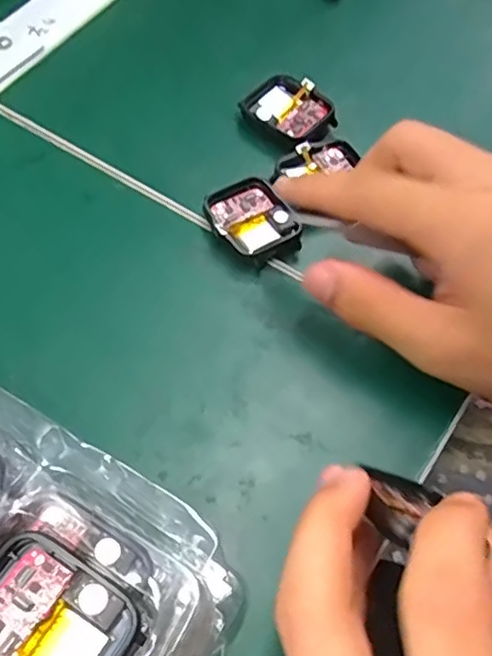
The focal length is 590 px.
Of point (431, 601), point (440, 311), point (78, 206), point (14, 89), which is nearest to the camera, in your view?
point (431, 601)

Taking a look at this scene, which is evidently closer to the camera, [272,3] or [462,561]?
[462,561]

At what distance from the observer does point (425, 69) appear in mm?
412

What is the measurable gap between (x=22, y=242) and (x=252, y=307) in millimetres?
116

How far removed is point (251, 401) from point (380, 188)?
98mm

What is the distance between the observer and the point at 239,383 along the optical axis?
0.25 m

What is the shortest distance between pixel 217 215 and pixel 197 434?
4.36 inches

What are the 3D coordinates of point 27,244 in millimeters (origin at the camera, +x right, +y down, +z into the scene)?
(-106, -40, 284)

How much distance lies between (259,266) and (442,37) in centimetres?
24.3

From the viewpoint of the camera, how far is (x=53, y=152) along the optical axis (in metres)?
0.32

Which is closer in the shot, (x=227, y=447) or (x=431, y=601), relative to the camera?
(x=431, y=601)

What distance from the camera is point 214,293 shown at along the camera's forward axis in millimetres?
277

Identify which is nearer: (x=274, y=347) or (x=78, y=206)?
(x=274, y=347)

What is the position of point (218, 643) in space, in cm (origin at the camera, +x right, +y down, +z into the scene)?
(-0.9, 10.0, 17.7)

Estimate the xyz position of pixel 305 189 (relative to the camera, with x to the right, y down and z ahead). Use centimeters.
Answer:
(2.4, -5.6, 24.9)

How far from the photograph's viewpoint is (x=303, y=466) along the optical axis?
23.6cm

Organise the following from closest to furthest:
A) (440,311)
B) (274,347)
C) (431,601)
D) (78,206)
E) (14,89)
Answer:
(431,601) → (440,311) → (274,347) → (78,206) → (14,89)

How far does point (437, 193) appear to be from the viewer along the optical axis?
225 millimetres

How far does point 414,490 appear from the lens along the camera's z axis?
0.688ft

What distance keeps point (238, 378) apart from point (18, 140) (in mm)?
184

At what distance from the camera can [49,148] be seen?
1.052ft

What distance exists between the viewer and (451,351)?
0.23 meters

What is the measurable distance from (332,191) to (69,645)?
186 millimetres
